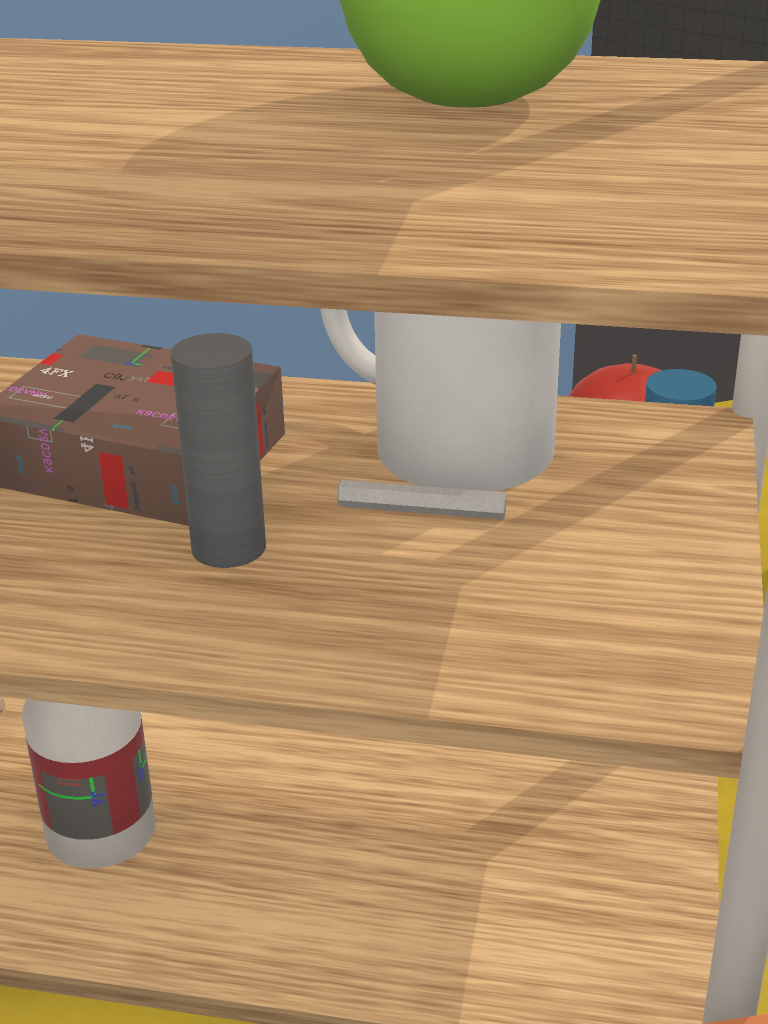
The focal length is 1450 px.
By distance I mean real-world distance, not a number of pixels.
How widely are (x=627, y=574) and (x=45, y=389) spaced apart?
219mm

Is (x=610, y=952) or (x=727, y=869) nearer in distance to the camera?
(x=727, y=869)

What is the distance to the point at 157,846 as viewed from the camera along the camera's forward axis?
55.5 centimetres

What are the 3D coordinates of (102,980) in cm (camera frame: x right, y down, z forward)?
(-9.8, 16.2, 50.1)

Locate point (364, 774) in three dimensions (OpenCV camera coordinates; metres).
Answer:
(-0.008, 0.107, 0.587)

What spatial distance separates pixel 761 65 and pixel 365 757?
0.31 m

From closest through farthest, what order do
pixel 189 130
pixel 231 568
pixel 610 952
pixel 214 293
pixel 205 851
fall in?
pixel 214 293
pixel 189 130
pixel 231 568
pixel 610 952
pixel 205 851

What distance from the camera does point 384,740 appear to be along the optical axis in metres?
0.60

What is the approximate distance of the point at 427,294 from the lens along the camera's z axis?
34.2 centimetres

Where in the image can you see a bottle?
(90, 781)

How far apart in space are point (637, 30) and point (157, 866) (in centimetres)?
372.5

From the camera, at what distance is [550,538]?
1.604 ft

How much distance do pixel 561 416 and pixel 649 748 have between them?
0.629 ft

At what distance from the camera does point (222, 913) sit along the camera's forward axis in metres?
0.53

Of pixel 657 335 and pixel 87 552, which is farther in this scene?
pixel 657 335

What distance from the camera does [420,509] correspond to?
50.2cm

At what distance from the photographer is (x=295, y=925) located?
1.707 feet

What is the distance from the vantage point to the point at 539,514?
19.77 inches
